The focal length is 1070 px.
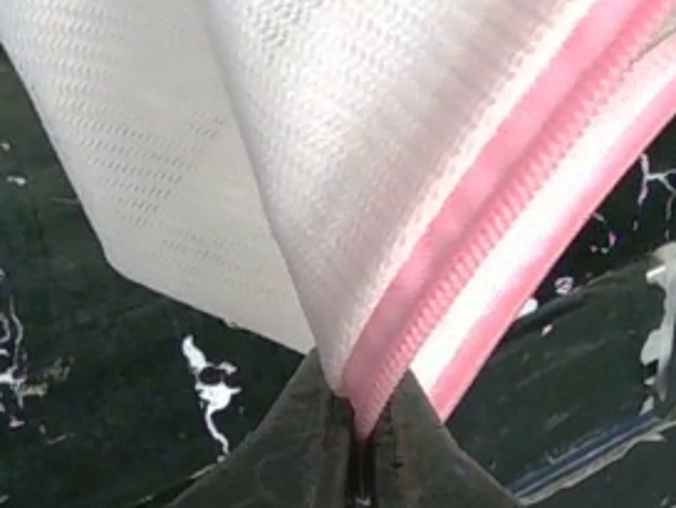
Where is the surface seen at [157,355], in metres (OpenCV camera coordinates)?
(-0.044, 0.025, 0.264)

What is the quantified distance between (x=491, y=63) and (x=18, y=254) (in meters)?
0.146

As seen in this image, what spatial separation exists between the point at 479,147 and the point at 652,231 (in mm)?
222

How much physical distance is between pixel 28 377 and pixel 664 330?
0.686ft

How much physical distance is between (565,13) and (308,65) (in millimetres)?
30

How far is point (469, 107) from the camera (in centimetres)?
11.9

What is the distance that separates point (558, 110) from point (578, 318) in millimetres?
224

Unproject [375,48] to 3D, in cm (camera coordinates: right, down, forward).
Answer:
(0.4, -2.4, 12.3)

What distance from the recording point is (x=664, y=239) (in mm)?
328

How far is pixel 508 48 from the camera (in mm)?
118

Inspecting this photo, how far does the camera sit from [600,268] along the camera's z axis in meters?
0.322

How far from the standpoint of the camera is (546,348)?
13.05 inches

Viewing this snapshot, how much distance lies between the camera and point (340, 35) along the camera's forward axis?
4.87 inches

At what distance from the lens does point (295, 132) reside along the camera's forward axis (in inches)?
4.98

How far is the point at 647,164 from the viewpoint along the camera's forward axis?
30.7cm

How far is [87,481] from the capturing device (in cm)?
27.4

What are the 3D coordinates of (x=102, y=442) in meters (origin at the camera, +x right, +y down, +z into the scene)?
(-0.058, 0.047, 0.270)

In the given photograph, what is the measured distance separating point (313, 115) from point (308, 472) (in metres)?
0.045
